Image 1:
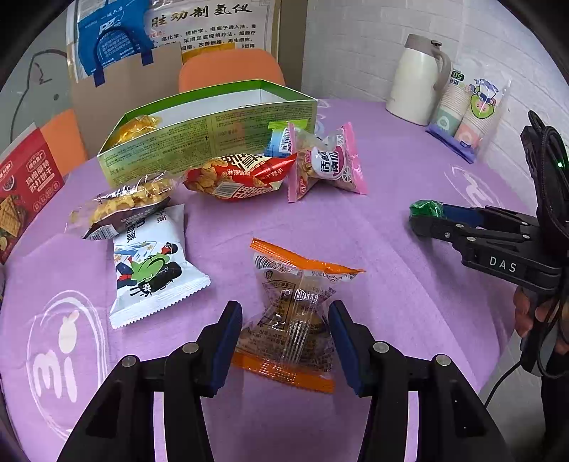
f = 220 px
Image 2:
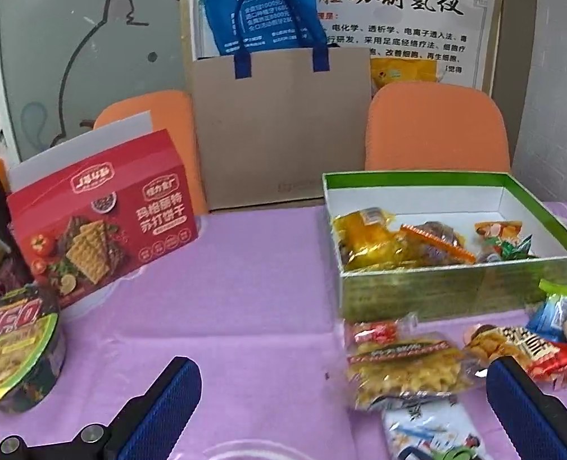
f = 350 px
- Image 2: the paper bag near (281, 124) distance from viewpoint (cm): 78.8
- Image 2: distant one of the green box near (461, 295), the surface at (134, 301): surface at (134, 301)
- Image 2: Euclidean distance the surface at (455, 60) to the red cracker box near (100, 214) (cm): 104.1
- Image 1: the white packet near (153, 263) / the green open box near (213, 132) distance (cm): 16.6
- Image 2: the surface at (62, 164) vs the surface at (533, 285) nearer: surface at (533, 285)
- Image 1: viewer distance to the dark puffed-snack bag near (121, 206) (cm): 12.5
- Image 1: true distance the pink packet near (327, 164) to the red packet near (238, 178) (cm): 8.1
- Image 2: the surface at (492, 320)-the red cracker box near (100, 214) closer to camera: surface at (492, 320)
